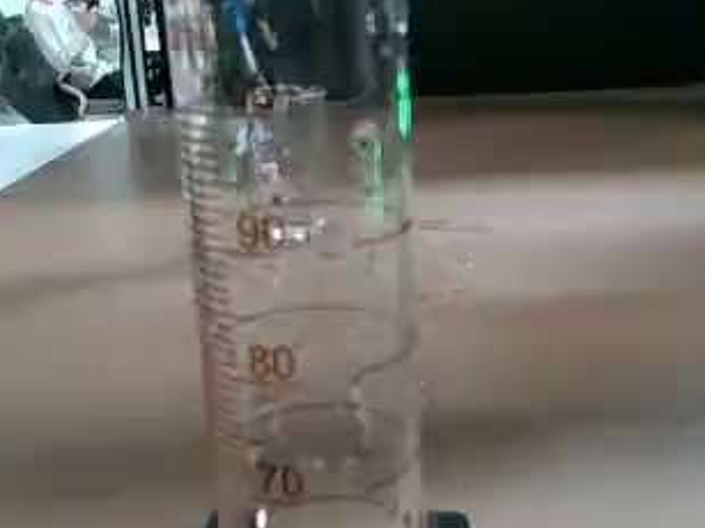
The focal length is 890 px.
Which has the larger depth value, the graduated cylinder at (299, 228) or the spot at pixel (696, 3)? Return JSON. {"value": "spot at pixel (696, 3)"}
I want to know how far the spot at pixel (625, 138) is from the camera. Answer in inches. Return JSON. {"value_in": 44.2}
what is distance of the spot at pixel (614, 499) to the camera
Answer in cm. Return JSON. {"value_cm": 34.3}
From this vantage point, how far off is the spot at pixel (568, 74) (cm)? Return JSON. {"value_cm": 169.7}
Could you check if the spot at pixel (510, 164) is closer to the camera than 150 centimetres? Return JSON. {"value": true}
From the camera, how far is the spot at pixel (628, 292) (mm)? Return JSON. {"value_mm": 570}
